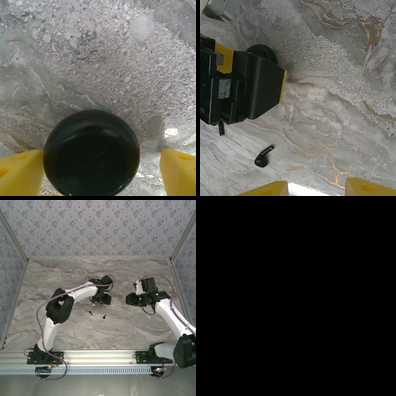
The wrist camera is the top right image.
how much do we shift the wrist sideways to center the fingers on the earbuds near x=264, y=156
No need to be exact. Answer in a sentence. The left/right displacement of the earbuds near x=264, y=156 relative to the tool tip is 64 mm to the left.
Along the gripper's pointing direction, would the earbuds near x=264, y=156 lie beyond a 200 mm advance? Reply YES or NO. NO
